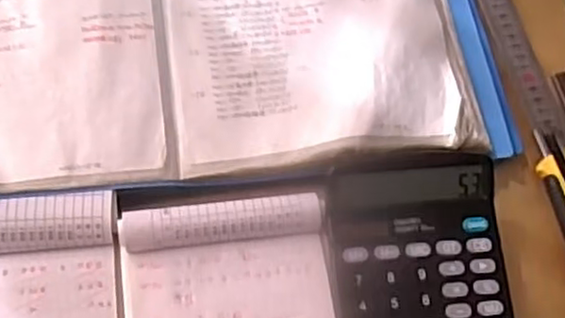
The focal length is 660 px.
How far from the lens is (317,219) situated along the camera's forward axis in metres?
0.450

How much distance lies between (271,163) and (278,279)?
0.080 m

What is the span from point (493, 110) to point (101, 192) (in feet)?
0.982

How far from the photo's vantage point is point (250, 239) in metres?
0.447

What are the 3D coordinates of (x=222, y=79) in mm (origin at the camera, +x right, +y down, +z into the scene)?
(-46, -59, 483)

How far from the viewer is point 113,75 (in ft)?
1.550

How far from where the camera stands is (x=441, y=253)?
1.478 feet

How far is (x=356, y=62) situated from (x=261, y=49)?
0.071m

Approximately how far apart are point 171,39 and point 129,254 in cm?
16.7

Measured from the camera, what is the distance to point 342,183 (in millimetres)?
449

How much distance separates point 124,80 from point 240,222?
13.6 centimetres

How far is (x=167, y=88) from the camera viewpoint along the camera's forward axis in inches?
18.74

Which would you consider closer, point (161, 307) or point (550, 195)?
point (161, 307)

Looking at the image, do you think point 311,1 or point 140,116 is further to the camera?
point 311,1

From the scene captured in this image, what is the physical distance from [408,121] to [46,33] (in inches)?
10.81

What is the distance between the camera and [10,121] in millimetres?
449

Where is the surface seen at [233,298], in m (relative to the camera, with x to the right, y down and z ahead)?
(-0.034, 0.093, 0.434)

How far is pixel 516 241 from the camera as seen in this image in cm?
50.4

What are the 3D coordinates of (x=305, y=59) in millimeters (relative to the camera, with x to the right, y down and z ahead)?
(15, -75, 497)

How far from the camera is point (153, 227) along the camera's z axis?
428mm
